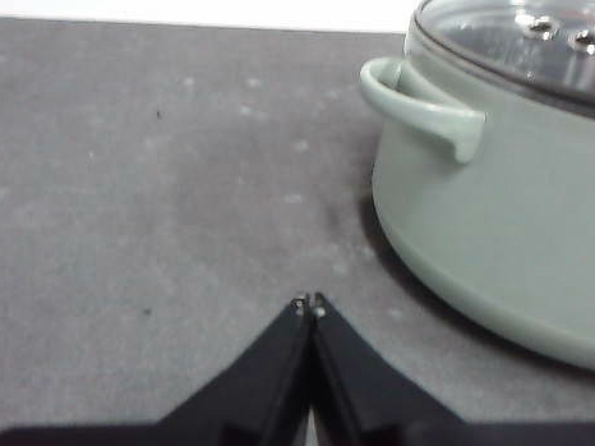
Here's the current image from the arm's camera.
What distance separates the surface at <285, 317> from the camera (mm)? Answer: 117
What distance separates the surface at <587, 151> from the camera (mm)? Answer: 223
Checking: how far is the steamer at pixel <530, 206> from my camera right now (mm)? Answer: 245
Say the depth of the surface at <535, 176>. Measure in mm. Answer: 239
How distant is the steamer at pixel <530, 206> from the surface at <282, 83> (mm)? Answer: 391
